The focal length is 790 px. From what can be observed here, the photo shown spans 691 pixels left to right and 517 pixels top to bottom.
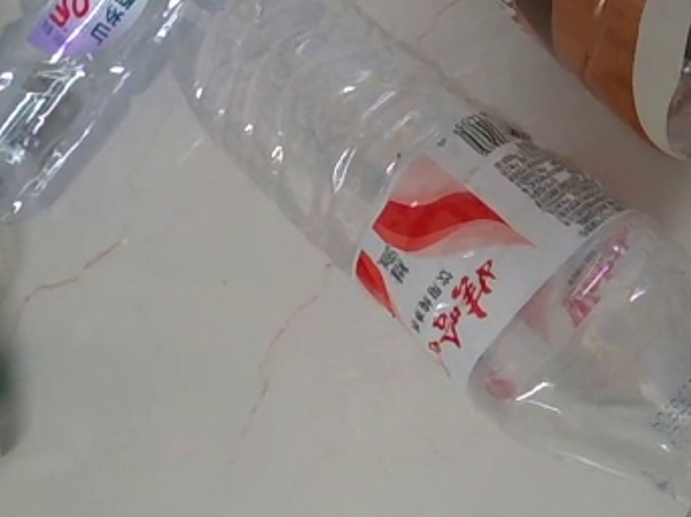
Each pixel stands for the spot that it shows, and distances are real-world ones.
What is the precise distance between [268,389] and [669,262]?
6.43 inches

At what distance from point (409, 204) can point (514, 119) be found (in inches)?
2.99

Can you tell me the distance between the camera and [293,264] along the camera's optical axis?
0.295 meters

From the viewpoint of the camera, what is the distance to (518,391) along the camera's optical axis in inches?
6.89

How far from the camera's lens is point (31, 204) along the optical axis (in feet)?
1.244

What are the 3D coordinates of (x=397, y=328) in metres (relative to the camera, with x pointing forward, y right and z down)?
(0.264, 0.018, 0.024)

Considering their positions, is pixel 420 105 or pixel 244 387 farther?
pixel 244 387

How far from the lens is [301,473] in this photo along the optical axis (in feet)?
0.913

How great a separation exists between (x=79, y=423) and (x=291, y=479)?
121mm

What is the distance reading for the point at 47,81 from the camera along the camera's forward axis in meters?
0.332

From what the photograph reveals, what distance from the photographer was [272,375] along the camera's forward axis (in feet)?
0.960

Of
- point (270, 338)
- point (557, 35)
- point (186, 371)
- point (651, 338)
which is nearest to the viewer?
point (651, 338)

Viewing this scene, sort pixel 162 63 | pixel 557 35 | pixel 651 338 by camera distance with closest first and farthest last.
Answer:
1. pixel 651 338
2. pixel 557 35
3. pixel 162 63

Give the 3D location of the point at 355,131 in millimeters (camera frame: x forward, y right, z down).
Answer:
(207, 3, -33)

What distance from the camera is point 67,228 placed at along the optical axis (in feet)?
1.240

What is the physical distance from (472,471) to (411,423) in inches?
1.03

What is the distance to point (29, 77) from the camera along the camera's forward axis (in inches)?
13.04

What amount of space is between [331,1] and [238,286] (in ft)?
0.394

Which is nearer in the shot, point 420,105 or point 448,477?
point 420,105

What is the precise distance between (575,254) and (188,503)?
201 mm

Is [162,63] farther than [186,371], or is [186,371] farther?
[162,63]

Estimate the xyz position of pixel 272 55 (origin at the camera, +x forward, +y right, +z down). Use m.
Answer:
(0.229, -0.020, -0.058)

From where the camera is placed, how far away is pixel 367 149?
20.4 centimetres
